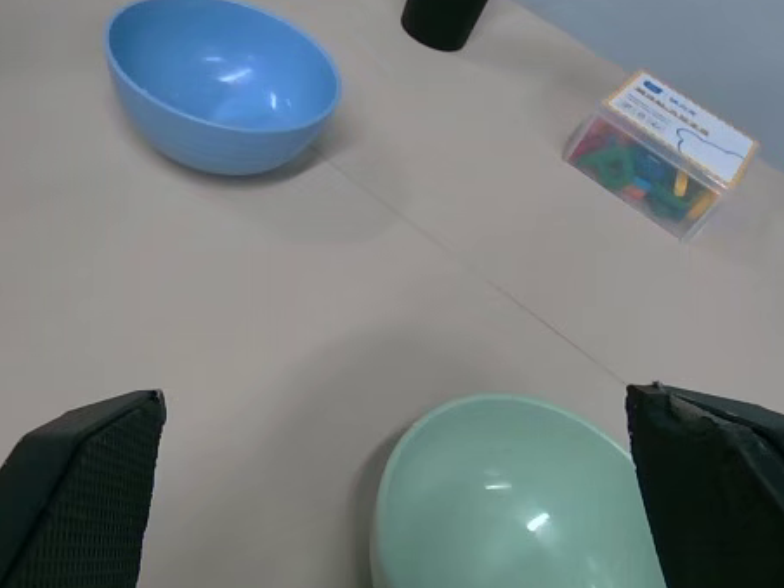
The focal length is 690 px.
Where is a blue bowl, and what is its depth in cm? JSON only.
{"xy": [224, 84], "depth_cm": 43.0}
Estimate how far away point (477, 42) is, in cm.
63.1
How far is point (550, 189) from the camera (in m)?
0.517
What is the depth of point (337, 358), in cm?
34.7
